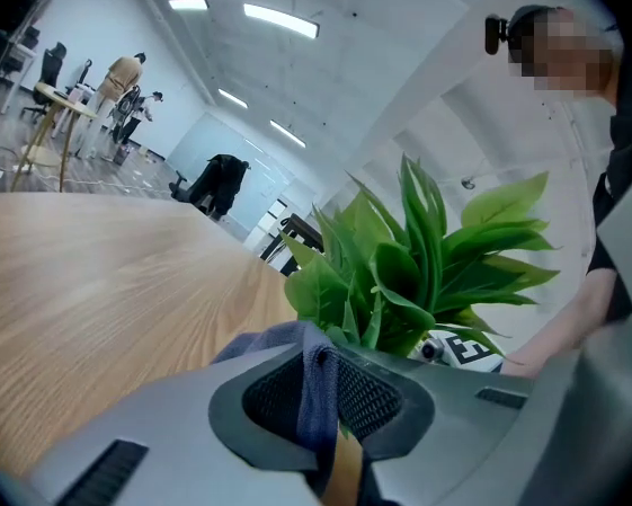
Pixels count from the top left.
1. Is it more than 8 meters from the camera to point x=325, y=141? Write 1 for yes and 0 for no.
0
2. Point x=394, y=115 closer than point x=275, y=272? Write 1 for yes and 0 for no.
0
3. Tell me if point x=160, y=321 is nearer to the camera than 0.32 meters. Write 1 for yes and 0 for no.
1
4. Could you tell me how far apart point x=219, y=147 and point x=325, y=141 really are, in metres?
3.18 meters
